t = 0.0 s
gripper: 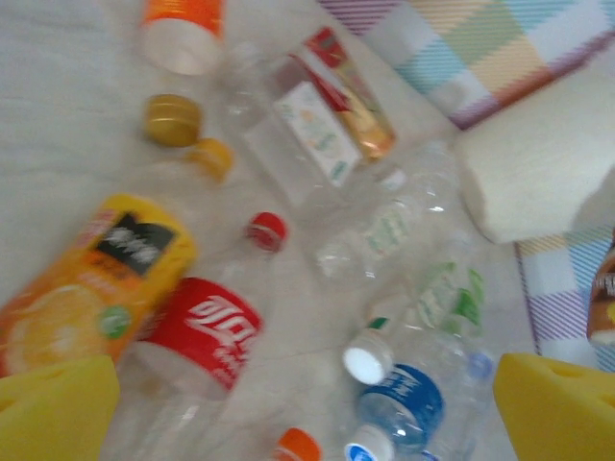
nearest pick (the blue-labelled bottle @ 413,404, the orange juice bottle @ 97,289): the orange juice bottle
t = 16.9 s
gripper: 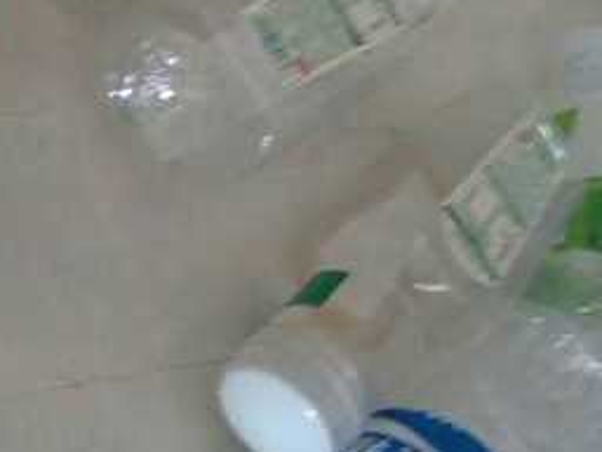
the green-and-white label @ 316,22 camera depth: 27.2 centimeters
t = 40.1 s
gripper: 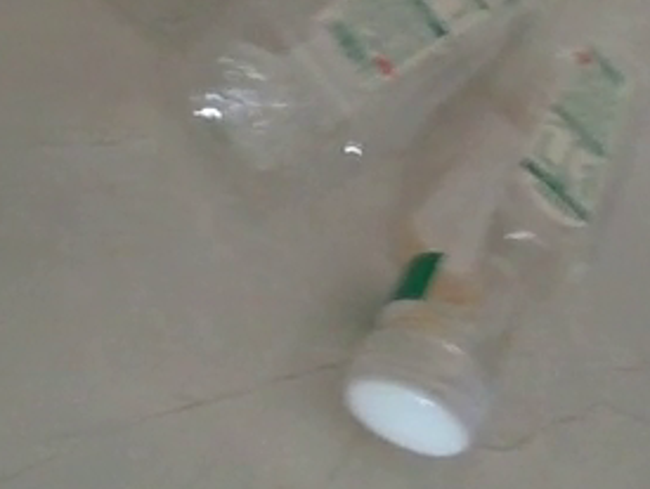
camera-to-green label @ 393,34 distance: 26.4 centimeters
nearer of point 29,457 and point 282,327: point 29,457
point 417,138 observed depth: 34.2 centimeters
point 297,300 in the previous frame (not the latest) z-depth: 28.2 centimeters
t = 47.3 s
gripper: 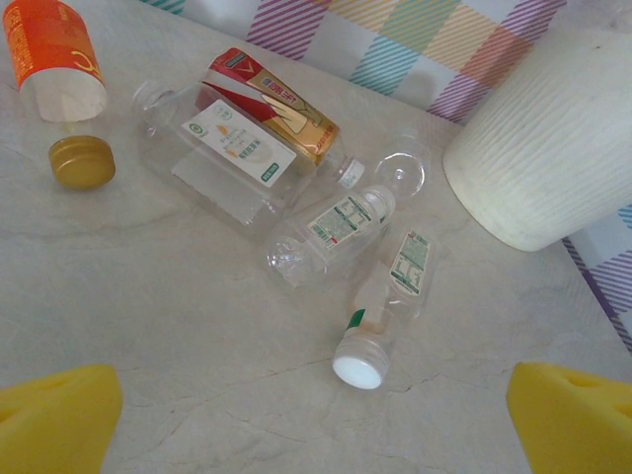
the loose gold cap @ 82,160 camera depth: 25.9 centimeters
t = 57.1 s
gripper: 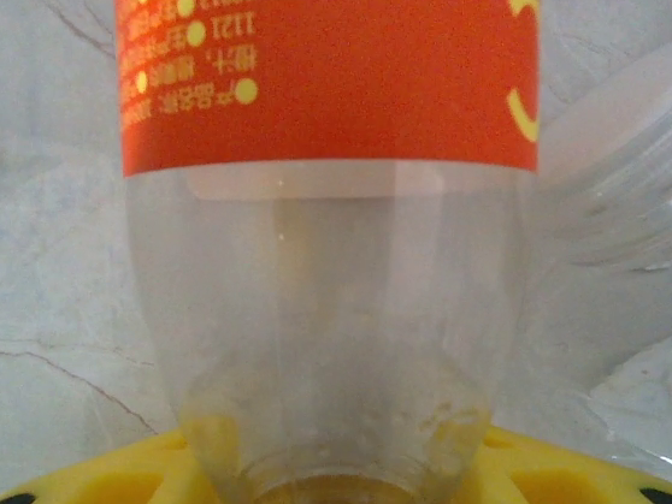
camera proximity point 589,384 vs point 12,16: point 12,16
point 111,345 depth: 8.9 centimeters
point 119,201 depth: 9.1 centimeters
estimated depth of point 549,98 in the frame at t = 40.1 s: 29.9 centimeters
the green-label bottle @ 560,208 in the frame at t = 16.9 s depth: 33.9 centimeters
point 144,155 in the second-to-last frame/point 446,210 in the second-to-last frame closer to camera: point 144,155 in the second-to-last frame
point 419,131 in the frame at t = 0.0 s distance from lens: 60.1 centimeters
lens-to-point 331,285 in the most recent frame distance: 6.0 centimeters
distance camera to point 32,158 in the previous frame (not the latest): 28.7 centimeters
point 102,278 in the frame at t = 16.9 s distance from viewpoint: 27.1 centimeters
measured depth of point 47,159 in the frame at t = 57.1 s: 8.8 centimeters
